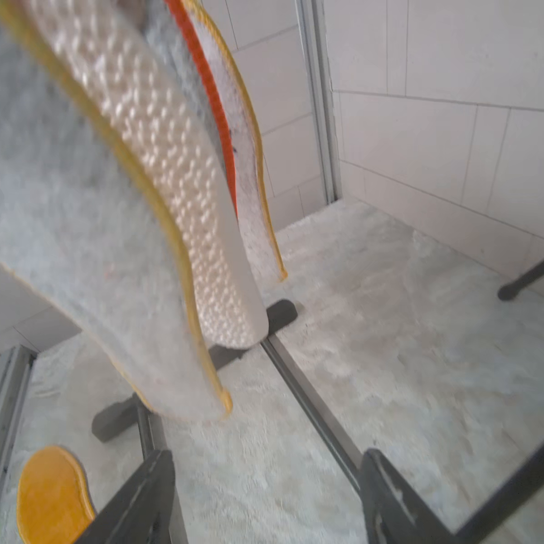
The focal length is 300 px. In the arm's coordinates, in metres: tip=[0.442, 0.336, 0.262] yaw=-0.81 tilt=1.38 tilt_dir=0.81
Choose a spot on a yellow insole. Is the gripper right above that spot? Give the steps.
Yellow insole: at (54, 507)
Where the gripper would land: below the image
Offset right in the image ≈ -0.323 m
Offset up in the image ≈ 0.094 m
Image right, in the arm's axes = (cos(yaw), sin(yaw)) = (cos(-0.81), sin(-0.81)) = (0.689, -0.724)
Image up, in the arm's axes = (-sin(yaw), cos(yaw)) = (0.724, 0.689)
Move = offset right × image right + offset up × image up = -0.323 × (0.689, -0.724) + 0.094 × (0.724, 0.689) = (-0.154, 0.299) m
Target = tip + move = (0.442, 0.336) + (-0.154, 0.299) = (0.288, 0.635) m
Distance to move = √((-0.154)² + 0.299²) = 0.336 m
Lined up (within 0.02 m)? 0.336 ≥ 0.02, so no
